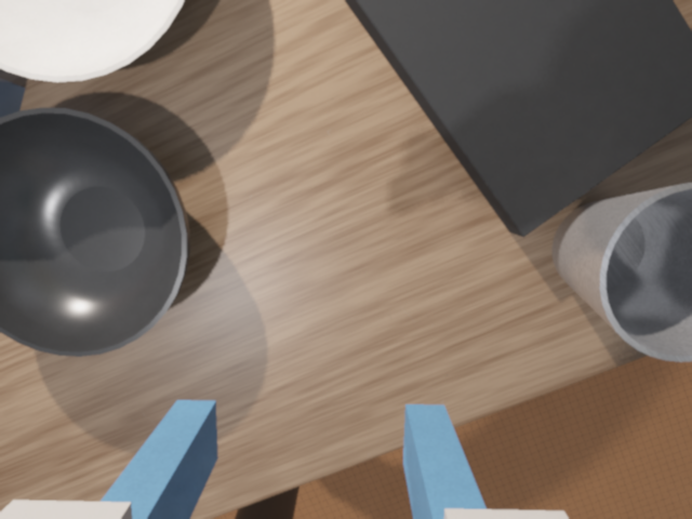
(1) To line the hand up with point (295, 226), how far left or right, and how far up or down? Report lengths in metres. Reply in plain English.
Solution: In its own frame, the gripper should go toward point (295, 226) by 0.026 metres to the left and 0.036 metres up.
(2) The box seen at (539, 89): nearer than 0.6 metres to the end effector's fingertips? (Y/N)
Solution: Y
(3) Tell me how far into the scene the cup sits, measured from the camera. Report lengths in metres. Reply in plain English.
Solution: The distance from the camera to the cup is 0.316 metres.
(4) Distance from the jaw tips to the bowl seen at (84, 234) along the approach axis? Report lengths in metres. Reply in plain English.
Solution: In the pointing direction, the distance still to close between the jaws and the bowl seen at (84, 234) is 0.196 metres.
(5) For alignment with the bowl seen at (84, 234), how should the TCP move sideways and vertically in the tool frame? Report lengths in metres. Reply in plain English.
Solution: Depth aside, aligning with the bowl seen at (84, 234) needs a move of 0.172 metres to the left and 0.030 metres up.
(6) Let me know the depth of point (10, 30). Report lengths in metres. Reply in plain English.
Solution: From where the picture was taken, point (10, 30) is about 0.285 metres away.
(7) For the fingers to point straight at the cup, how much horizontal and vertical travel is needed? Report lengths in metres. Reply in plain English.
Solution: You point straight at the cup after moving 0.205 metres to the right and 0.009 metres up.
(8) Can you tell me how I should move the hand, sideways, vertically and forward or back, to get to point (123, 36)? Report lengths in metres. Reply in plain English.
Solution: For the tool tip to get to point (123, 36), move it 0.131 metres to the left, 0.156 metres up and 0.189 metres forward.
